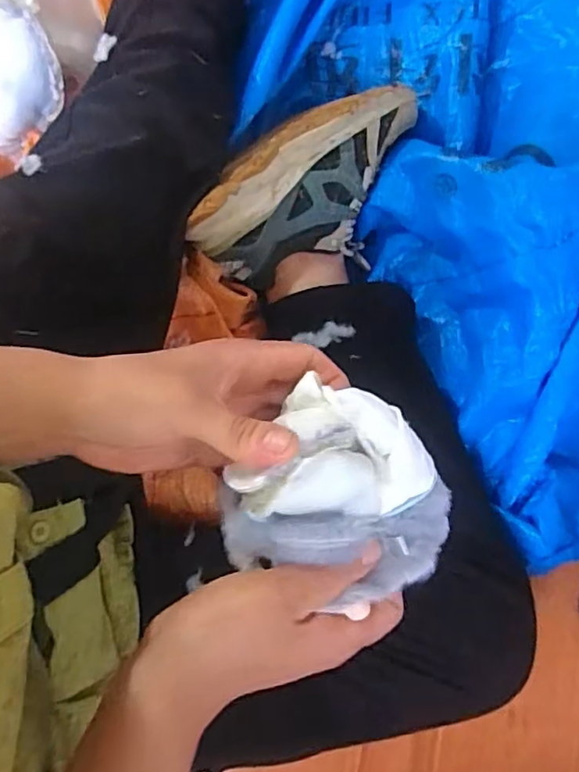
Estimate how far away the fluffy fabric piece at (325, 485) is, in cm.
29.2
